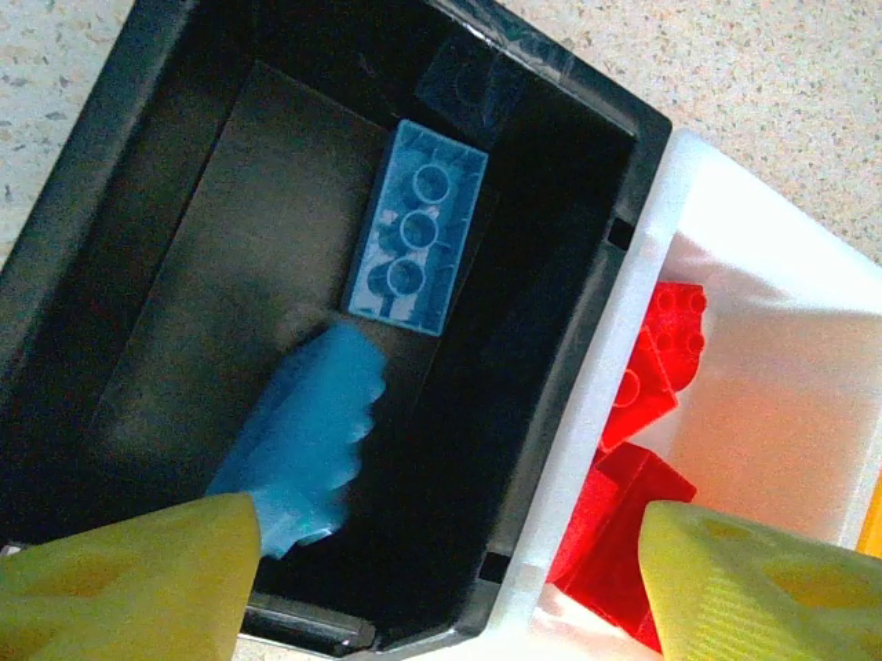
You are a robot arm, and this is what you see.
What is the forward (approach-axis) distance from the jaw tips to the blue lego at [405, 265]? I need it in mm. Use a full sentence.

To be level with the blue lego at [405, 265], the gripper must still advance 97 mm.

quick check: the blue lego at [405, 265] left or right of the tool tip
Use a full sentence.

Relative to the gripper, the blue lego at [405, 265] is on the left.

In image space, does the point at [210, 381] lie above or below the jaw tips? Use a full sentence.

In the shot, the point at [210, 381] is above the jaw tips.

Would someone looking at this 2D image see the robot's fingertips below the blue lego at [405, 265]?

Yes.

